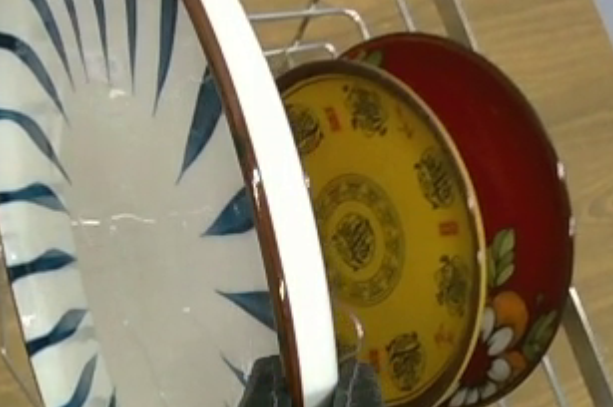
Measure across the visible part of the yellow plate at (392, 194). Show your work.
Physical size ≈ 13.1 cm
Opposite edges: (359, 64), (437, 403)
Size in pixels = √((437 − 359)² + (403 − 64)²) = 348 px
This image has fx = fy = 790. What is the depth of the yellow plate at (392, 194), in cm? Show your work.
Depth = focal length × physical size / size in pixels = 790 × 13.1 / 348 = 29.7 cm
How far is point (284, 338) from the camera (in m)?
0.120
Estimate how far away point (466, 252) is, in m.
0.282
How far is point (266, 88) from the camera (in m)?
0.121
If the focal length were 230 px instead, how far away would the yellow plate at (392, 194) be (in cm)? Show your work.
Depth = focal length × physical size / size in pixels = 230 × 13.1 / 348 = 8.7 cm
